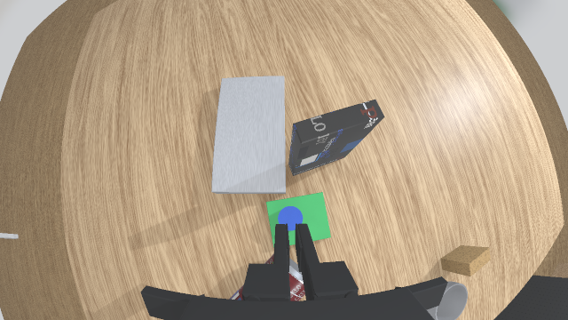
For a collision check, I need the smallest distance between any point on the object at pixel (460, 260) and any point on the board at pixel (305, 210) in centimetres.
16.8 cm.

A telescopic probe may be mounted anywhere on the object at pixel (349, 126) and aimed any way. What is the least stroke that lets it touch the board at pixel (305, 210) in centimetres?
2.5 cm.

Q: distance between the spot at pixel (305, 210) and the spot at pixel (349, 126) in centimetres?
12.4 cm.

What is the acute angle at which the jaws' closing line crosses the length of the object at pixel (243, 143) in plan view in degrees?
90 deg.

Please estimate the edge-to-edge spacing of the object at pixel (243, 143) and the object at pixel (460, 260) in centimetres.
23.3 cm.

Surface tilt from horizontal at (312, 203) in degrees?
0 deg.

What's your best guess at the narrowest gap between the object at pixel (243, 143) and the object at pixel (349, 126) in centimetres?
0.4 cm.

